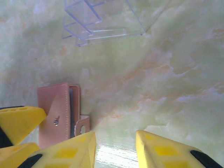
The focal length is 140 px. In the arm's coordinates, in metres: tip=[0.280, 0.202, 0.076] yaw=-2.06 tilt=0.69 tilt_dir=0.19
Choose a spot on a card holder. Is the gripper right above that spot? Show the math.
Card holder: pixel (58, 112)
Where the gripper would land: (142, 121)
Gap right in the picture: about -0.114 m
Gap up in the picture: about 0.007 m
Picture right, in the arm's axes = (cos(yaw), sin(yaw)) = (cos(-2.06), sin(-2.06)) = (-0.470, -0.883)
Picture up, in the arm's axes = (-sin(yaw), cos(yaw)) = (0.883, -0.470)
Move = gap right * picture right + gap up * picture up = -0.114 * (-0.470, -0.883) + 0.007 * (0.883, -0.470) = (0.060, 0.097) m
New position = tip + move = (0.280, 0.202) + (0.060, 0.097) = (0.340, 0.299) m
Distance to move = sqrt(0.060^2 + 0.097^2) = 0.114 m
Lined up (within 0.02 m)? 0.114 >= 0.02, so no
